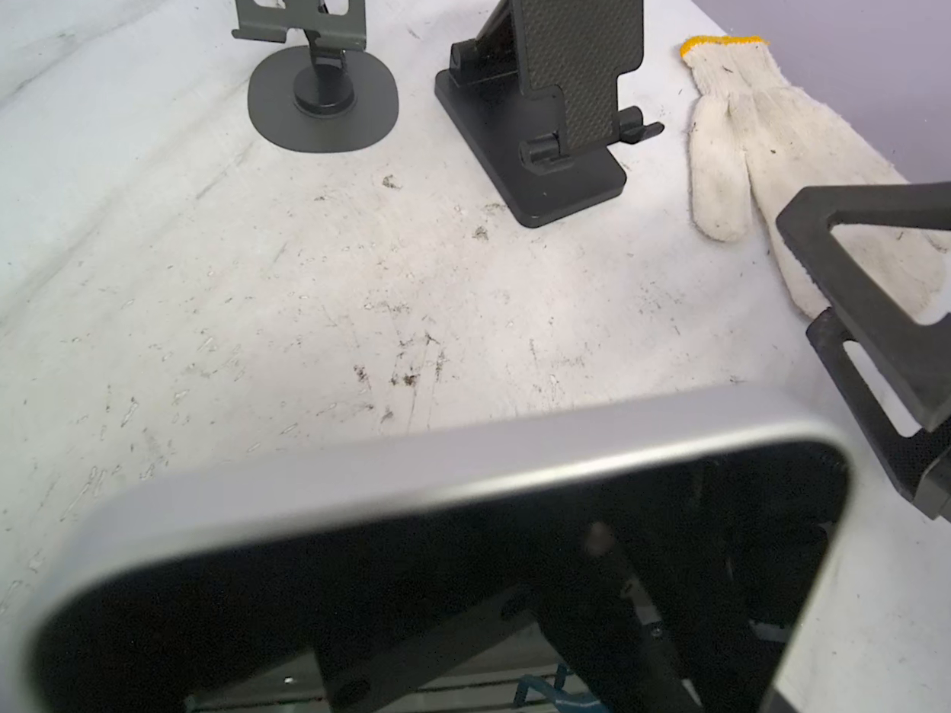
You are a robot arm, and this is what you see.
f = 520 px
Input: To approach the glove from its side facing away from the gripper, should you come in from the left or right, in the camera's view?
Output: right
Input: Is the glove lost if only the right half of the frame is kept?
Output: no
